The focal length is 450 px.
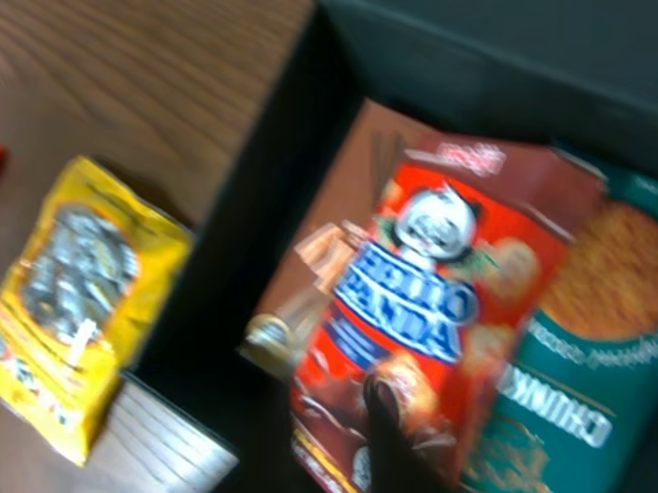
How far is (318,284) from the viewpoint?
0.731 ft

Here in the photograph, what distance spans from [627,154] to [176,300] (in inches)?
7.63

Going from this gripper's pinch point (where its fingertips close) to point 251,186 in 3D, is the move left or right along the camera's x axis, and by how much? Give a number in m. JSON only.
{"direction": "left", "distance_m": 0.034}

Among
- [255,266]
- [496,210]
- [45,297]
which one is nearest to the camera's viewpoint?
[496,210]

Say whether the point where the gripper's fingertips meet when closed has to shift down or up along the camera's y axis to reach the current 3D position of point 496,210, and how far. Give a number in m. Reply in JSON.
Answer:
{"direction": "up", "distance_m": 0.047}

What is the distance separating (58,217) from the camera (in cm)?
27.6

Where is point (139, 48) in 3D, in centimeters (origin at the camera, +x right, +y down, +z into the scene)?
(-12.9, -13.5, 29.8)

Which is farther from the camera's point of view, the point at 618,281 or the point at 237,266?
the point at 237,266

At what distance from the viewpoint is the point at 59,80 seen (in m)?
0.313

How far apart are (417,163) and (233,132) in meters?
0.148

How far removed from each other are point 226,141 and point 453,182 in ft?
0.539

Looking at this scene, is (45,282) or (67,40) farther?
(67,40)

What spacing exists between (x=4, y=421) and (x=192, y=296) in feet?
0.695

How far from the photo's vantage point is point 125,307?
0.257m

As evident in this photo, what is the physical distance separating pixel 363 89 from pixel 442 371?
16.2 centimetres

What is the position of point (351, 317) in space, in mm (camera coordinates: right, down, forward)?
(8, 26, 162)

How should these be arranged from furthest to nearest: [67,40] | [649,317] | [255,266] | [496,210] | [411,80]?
[67,40], [255,266], [411,80], [649,317], [496,210]

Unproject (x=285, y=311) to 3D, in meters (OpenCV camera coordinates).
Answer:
(-0.022, 0.033, 0.226)

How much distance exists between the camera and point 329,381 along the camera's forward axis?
0.162m

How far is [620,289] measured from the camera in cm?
17.9

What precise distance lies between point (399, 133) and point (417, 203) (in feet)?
0.242

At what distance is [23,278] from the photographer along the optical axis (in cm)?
27.7

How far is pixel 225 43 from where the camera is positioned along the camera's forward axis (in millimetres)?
282

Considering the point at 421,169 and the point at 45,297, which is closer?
the point at 421,169

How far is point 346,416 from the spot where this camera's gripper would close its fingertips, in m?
0.069

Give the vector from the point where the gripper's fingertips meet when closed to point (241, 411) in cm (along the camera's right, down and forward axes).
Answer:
(-3.7, 3.9, 10.2)

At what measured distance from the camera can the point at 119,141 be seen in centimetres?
29.5
